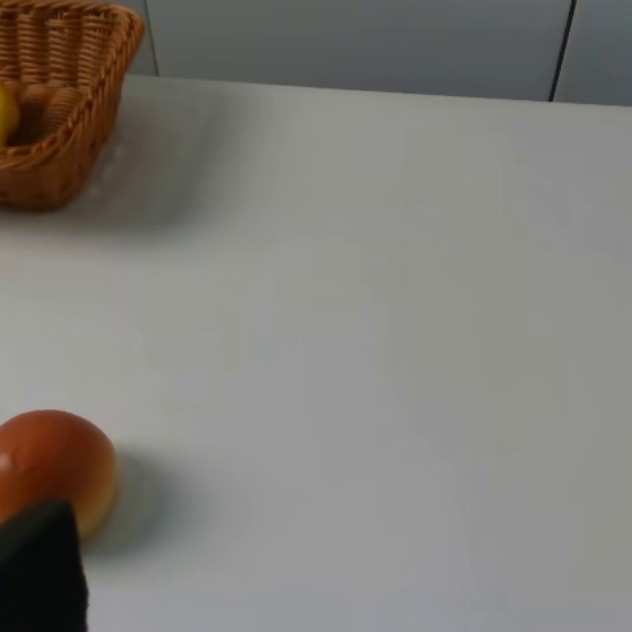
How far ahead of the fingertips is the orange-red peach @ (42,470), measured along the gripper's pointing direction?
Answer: The orange-red peach @ (42,470): 21.2cm.
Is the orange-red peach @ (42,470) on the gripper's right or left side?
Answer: It's left for the orange-red peach @ (42,470).
